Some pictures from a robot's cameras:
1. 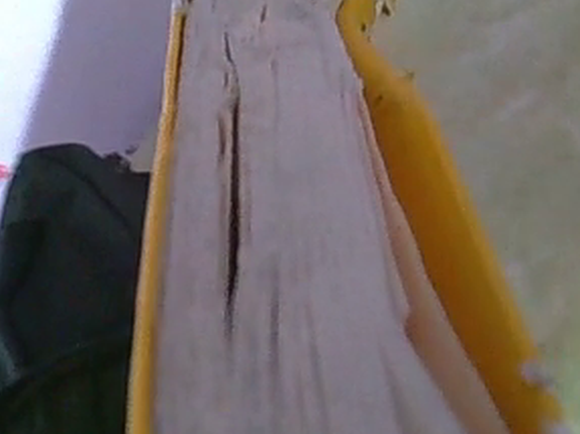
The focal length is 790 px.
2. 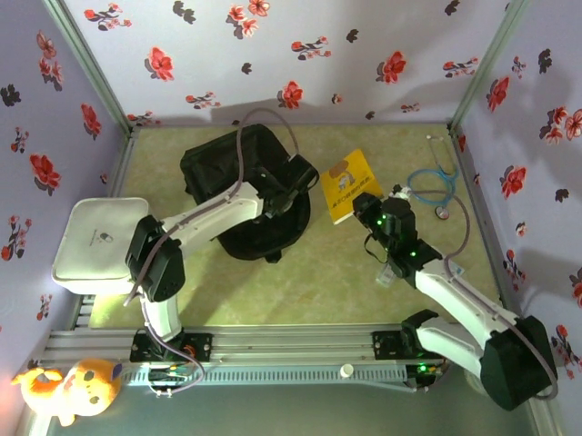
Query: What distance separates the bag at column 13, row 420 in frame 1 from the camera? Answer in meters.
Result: 0.257
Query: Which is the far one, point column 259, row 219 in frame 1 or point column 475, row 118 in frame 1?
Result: point column 475, row 118 in frame 1
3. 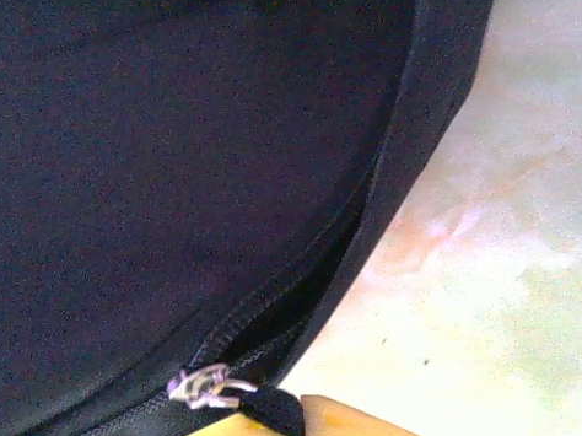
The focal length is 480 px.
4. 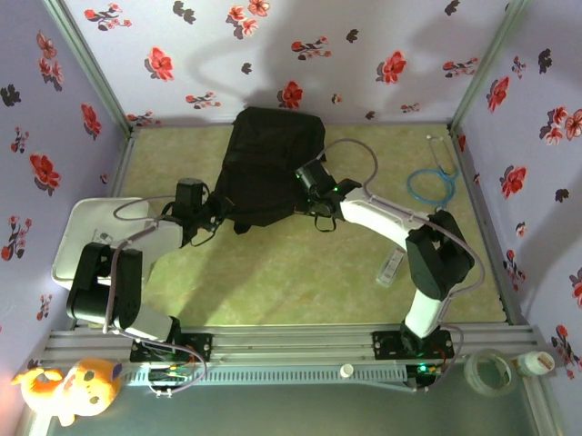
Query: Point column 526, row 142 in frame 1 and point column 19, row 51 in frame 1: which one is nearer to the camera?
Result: point column 526, row 142 in frame 1
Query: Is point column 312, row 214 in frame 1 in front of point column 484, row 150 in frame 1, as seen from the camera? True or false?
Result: true
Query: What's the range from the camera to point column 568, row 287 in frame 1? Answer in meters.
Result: 0.282
